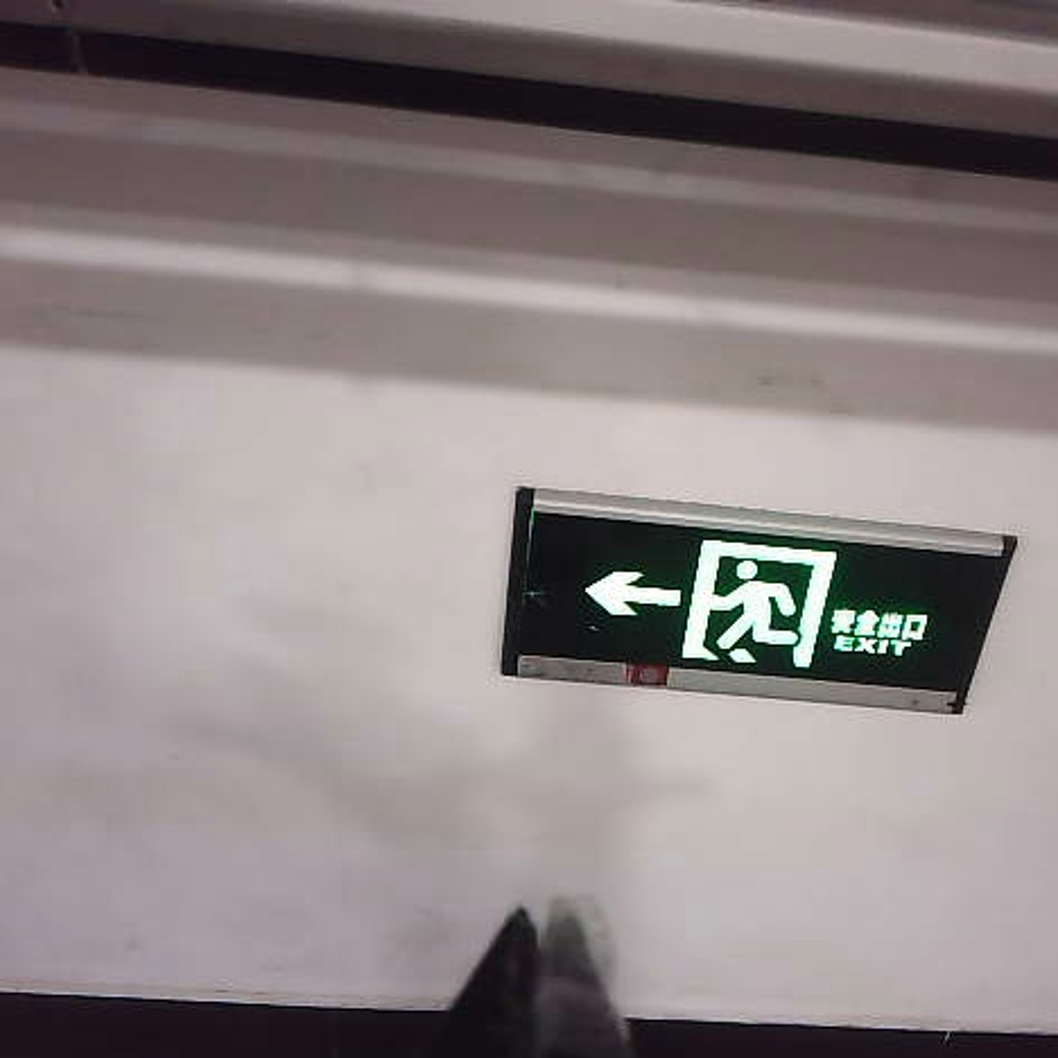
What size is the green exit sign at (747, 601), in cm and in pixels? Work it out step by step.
True span ~ 38.5 cm
Edges: (509, 581), (988, 623)
Span in pixels = sqrt((988 - 509)**2 + (623 - 581)**2) = 481 px
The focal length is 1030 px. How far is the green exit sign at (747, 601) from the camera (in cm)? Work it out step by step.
Depth = focal length * true span / span in pixels = 1030 * 38.5 / 481 = 82.4 cm
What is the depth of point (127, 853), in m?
0.907
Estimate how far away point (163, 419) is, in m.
0.717
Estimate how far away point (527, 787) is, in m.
0.892
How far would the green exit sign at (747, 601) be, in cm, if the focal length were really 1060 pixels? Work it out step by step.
Depth = focal length * true span / span in pixels = 1060 * 38.5 / 481 = 84.8 cm
